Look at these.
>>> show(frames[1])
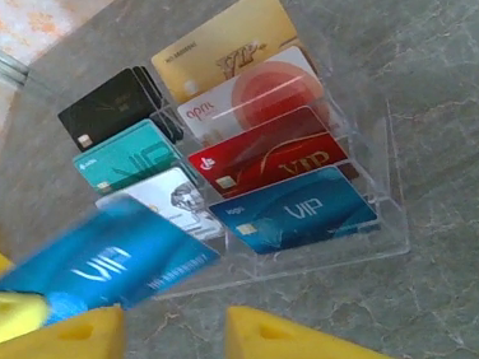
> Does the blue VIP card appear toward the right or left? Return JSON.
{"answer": "right"}
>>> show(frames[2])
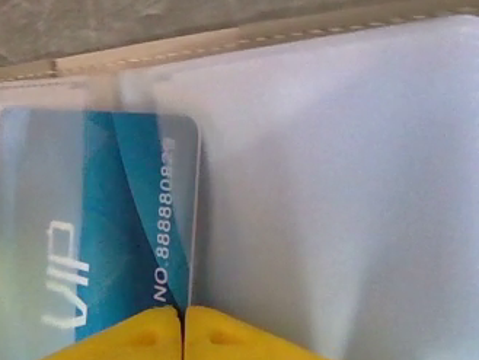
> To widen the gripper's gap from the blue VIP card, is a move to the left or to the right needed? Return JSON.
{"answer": "right"}
